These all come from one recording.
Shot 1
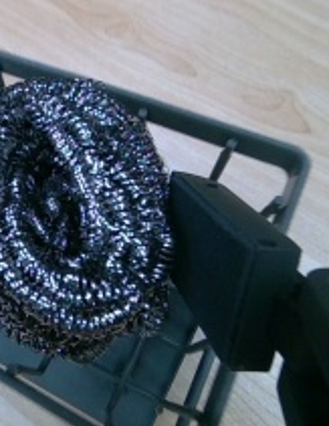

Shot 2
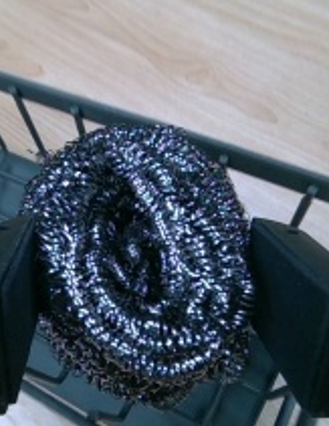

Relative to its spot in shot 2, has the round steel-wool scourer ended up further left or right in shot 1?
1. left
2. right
1
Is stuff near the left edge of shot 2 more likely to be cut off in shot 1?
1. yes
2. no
1
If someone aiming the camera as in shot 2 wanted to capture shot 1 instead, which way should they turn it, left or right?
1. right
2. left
1
